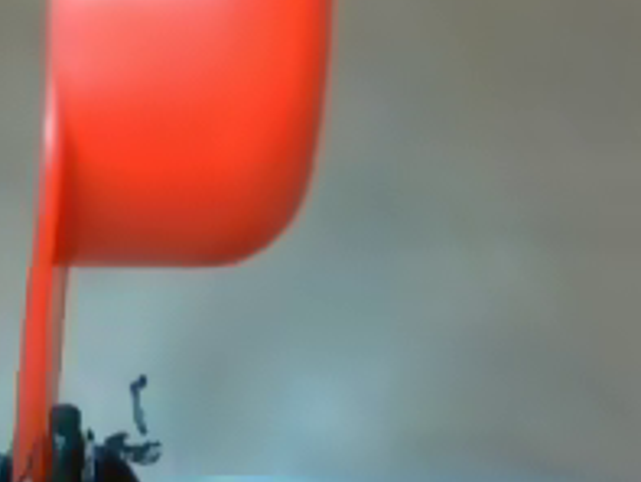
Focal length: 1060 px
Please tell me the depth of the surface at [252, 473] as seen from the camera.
about 36.0 centimetres

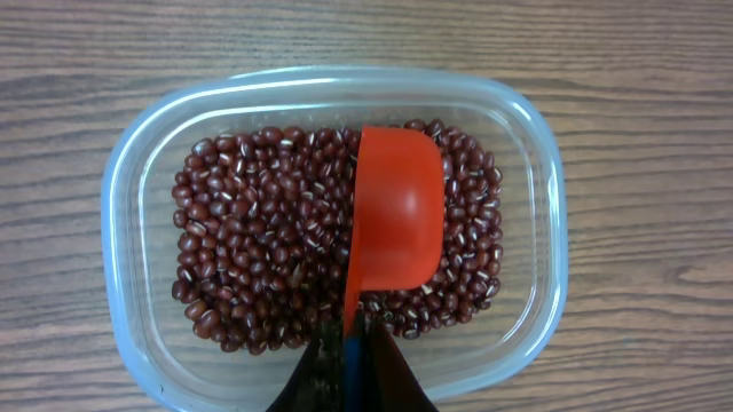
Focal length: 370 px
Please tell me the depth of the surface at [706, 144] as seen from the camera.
about 23.6 centimetres

